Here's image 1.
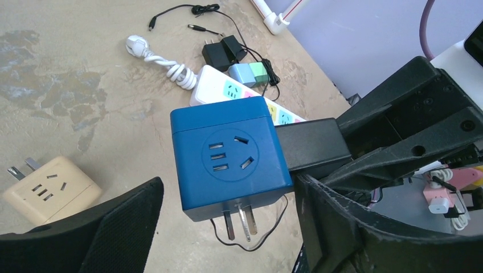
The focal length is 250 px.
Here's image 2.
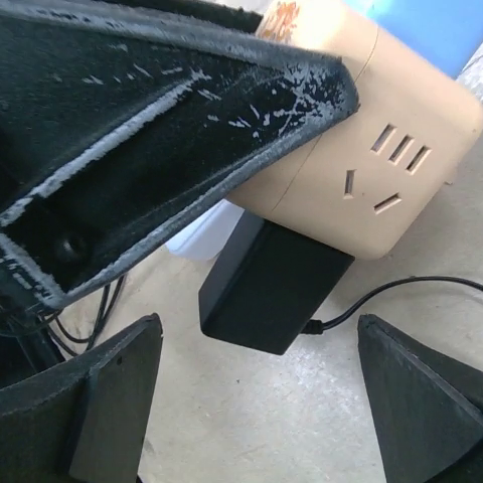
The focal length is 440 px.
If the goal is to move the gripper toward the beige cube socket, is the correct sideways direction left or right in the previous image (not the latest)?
left
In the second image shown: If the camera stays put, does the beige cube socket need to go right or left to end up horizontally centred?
left
